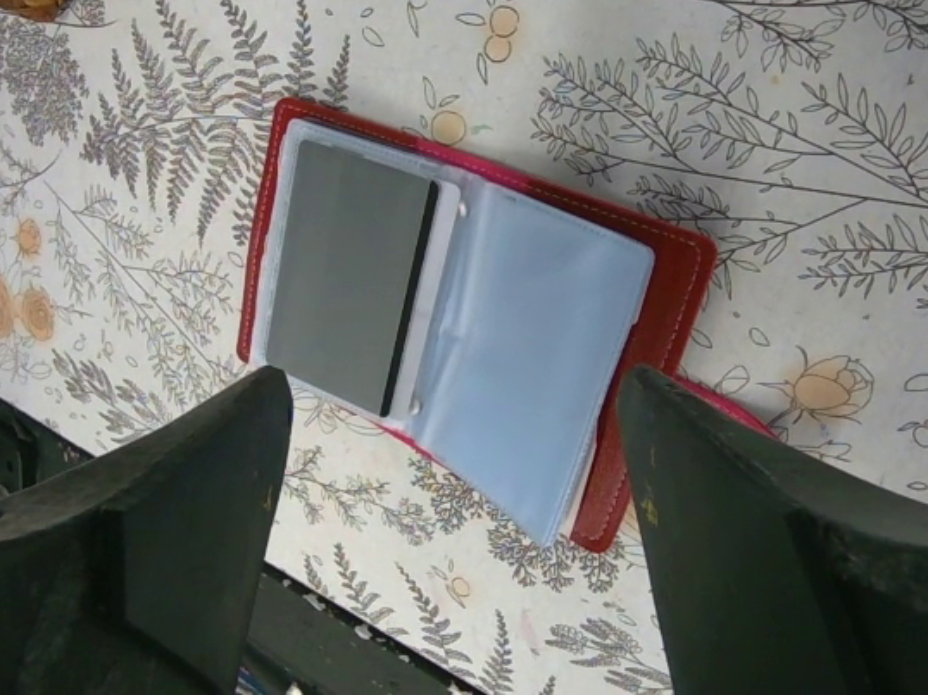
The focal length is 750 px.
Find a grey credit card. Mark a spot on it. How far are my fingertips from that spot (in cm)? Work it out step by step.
Where the fingertips would meet: pixel (453, 381), depth ≈ 14.9 cm
Grey credit card: pixel (361, 204), depth ≈ 24.5 cm
Forward = object depth - fingertip depth = 24.5 - 14.9 = 9.6 cm
Right of the fingertips ≈ -3.1 cm
Down from the fingertips ≈ -4.6 cm
Straight-line distance = sqrt(forward^2 + right^2 + down^2) = sqrt(9.6^2 + (-3.1)^2 + (-4.6)^2) = 11.1 cm
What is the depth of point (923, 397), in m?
0.18
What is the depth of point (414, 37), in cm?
23.7
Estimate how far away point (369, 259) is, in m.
0.25
